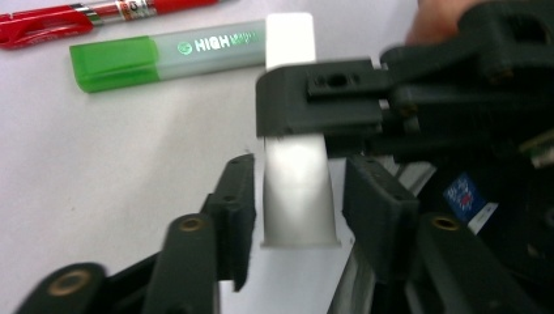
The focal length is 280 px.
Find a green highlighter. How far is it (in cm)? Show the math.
Pixel: (145, 59)
Edge pixels: (167, 34), (173, 78)
Span in pixels = sqrt((173 - 167)**2 + (78 - 34)**2) = 44 px
Actual span ~ 2.4 cm
Distance from the camera = focal length * actual span / span in pixels = 280 * 2.4 / 44 = 15.3 cm
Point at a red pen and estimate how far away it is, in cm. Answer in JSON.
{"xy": [29, 28], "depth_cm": 14.6}
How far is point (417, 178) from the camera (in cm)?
29.9
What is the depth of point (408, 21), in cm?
21.5
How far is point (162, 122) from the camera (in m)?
0.159
